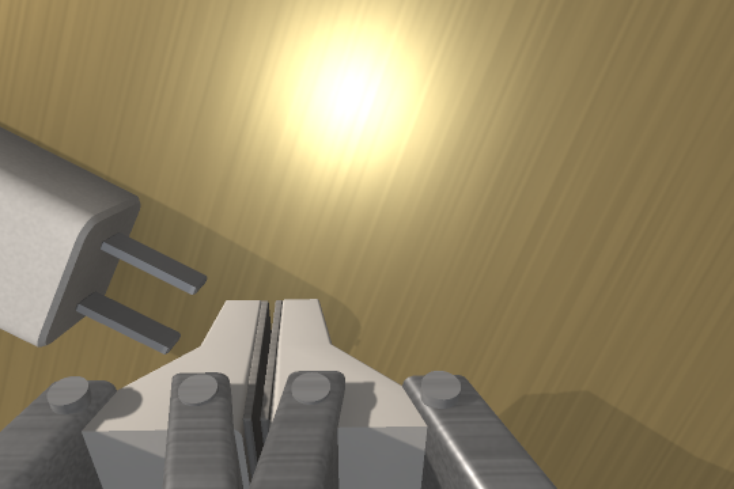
[request] How far must the arm move sideways so the gripper is aligned with the plug located at [21, 231]?
[reply] Seen from the wrist camera, the plug located at [21, 231] is offset from the fingertips by 3.9 cm left.
[request] For alignment with the surface at [556, 397], what lateral step should the arm take?
[reply] The horizontal offset in the image from the tool tip to the surface at [556, 397] is 5.2 cm right.
[request] I need to line up with the surface at [296, 15]. How far sideways?
[reply] Centering the tool tip on the surface at [296, 15] calls for a sideways translation of 0.3 cm right.
